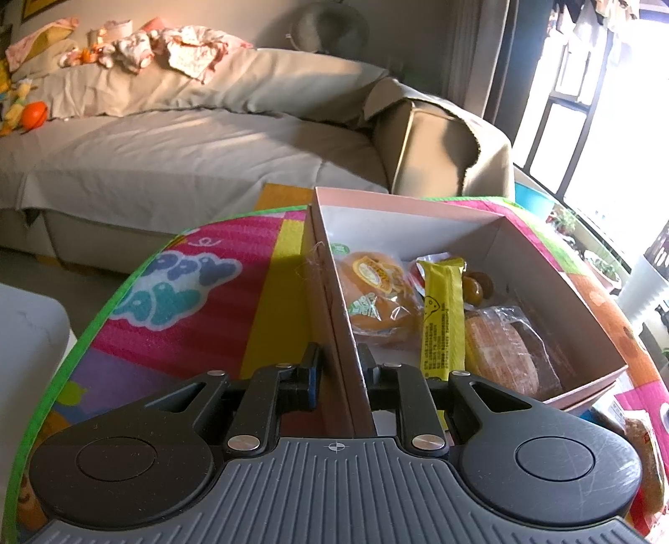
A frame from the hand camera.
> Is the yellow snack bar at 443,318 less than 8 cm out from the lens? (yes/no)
No
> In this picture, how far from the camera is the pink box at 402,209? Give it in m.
0.257 m
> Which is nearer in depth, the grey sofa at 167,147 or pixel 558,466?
Pixel 558,466
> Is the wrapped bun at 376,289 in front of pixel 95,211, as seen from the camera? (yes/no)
Yes
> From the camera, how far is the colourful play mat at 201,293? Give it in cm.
21.5 cm
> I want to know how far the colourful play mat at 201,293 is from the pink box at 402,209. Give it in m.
0.174 m
